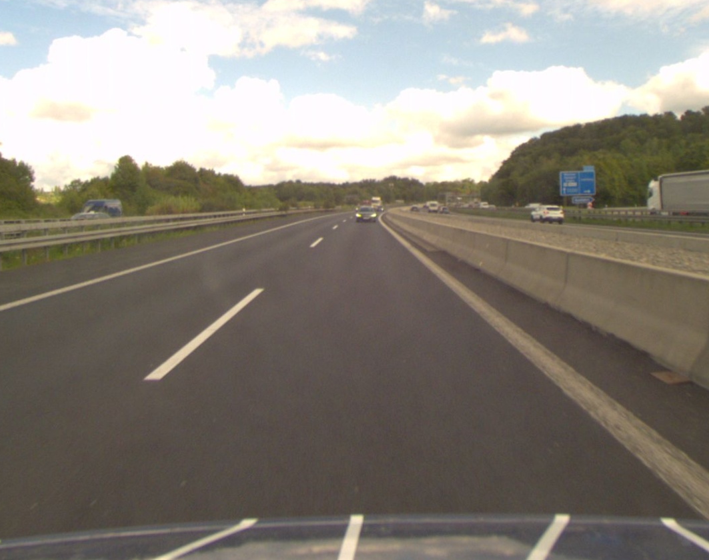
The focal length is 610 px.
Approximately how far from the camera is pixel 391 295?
1130 cm

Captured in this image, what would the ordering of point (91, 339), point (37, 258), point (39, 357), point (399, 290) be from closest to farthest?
point (39, 357), point (91, 339), point (399, 290), point (37, 258)

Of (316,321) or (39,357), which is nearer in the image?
(39,357)

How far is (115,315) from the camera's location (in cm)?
971

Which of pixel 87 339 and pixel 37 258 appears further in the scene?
pixel 37 258

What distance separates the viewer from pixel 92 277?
15052mm

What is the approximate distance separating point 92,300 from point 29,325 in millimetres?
2257

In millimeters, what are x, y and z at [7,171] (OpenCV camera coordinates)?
(-29679, -9390, 51204)

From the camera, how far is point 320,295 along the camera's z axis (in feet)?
37.4

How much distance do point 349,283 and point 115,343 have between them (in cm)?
593

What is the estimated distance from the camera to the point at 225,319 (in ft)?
30.0

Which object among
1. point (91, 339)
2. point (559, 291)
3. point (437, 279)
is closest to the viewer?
point (91, 339)

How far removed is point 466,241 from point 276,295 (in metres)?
7.09

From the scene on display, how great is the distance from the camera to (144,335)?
8.32m

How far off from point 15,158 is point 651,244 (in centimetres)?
7040

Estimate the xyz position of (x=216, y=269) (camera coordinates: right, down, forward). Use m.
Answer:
(-3.71, -0.34, 16.37)

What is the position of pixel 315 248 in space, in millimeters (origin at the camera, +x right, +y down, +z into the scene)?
(-1509, -1284, 23158)

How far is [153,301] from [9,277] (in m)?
6.46

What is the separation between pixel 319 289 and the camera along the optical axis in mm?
12045

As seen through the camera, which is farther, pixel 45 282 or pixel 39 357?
pixel 45 282

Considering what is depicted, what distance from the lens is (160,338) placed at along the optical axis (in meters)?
8.06

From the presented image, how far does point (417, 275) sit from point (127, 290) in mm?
6313

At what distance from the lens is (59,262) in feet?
66.6
